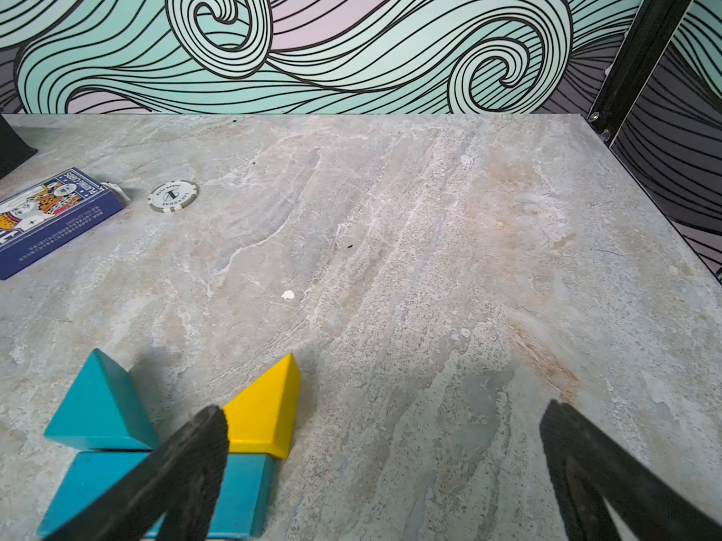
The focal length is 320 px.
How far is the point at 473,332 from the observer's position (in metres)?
0.199

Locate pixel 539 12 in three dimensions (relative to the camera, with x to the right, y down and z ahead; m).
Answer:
(0.201, -0.270, 0.344)

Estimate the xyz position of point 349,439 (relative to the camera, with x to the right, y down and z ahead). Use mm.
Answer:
(-5, 79, 164)

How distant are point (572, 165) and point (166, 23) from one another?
0.470 metres

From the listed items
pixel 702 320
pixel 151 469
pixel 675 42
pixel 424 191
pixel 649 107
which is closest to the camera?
pixel 151 469

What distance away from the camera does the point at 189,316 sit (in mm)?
216

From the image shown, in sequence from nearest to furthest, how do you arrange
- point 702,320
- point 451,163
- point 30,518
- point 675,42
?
point 30,518, point 702,320, point 451,163, point 675,42

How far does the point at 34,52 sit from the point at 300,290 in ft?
1.504

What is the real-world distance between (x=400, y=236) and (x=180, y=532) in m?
0.207

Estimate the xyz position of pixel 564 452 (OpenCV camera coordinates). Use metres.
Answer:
(0.055, 0.045, 0.084)

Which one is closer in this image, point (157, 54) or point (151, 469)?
point (151, 469)

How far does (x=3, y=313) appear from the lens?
0.735 feet

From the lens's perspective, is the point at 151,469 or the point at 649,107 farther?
the point at 649,107

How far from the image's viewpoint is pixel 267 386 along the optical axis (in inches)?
6.43

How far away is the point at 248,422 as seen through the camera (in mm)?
154

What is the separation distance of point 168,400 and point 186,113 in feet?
1.237

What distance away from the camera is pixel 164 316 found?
21.7 centimetres

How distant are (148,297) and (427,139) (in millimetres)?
292

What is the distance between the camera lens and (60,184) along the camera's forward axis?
285 millimetres

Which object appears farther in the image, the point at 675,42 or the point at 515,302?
the point at 675,42

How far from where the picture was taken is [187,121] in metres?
0.388

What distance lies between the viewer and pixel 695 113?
0.323 m

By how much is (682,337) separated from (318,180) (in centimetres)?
29.4
